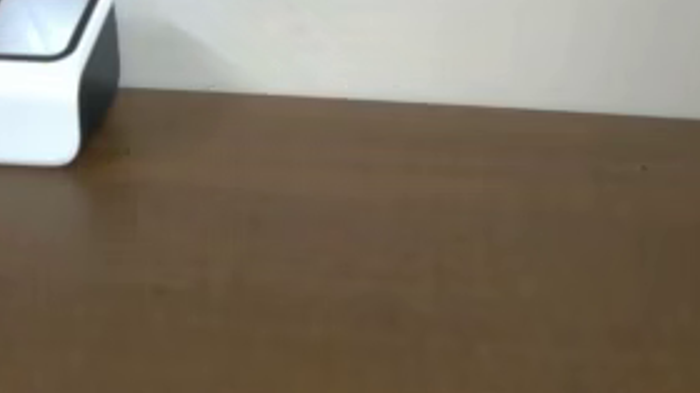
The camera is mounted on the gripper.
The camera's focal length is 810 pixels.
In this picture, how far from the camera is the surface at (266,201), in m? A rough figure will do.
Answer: 0.49
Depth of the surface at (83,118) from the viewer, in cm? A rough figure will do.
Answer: 52
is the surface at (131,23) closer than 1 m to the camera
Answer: yes
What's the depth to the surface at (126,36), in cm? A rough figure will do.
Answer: 63
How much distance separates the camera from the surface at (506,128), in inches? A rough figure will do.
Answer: 23
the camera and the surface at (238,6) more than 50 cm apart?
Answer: yes
